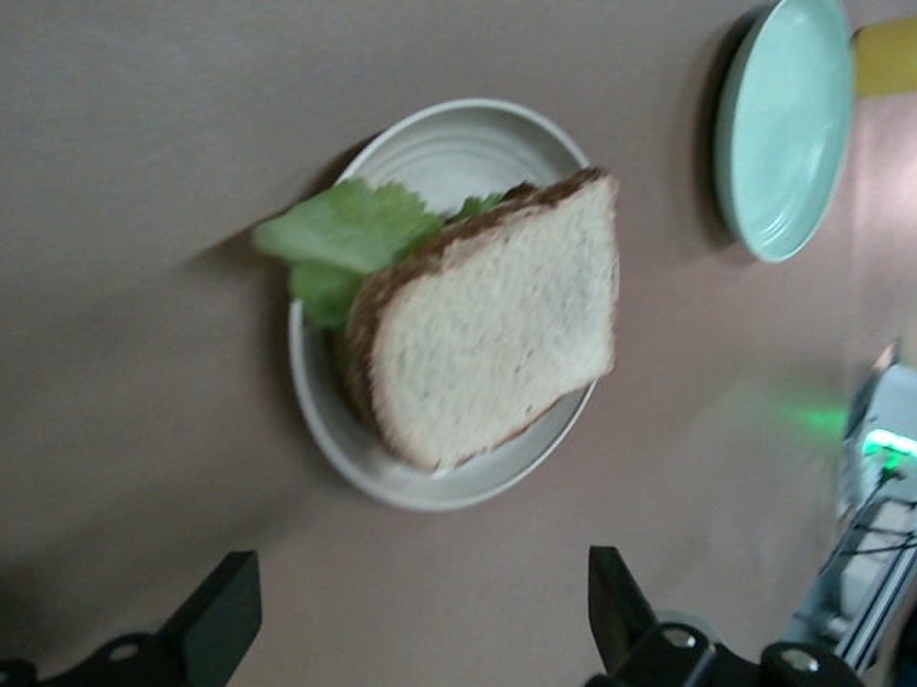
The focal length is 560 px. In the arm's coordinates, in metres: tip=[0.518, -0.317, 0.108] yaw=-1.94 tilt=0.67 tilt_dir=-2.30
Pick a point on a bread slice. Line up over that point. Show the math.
Bread slice: pixel (469, 337)
Where the gripper would land: (294, 431)
Error right in the image ≈ 0.059 m
Error up in the image ≈ 0.045 m
Image right, in the arm's axes = (cos(yaw), sin(yaw)) = (cos(-1.94), sin(-1.94)) = (-0.361, -0.933)
Image up, in the arm's axes = (-sin(yaw), cos(yaw)) = (0.933, -0.361)
Move = error right × image right + error up × image up = 0.059 × (-0.361, -0.933) + 0.045 × (0.933, -0.361) = (0.021, -0.071) m
New position = tip + move = (0.518, -0.317) + (0.021, -0.071) = (0.539, -0.388) m
Length of the move = √(0.021² + (-0.071)²) = 0.074 m
Lined up already (within 0.02 m)? 0.074 ≥ 0.02, so no
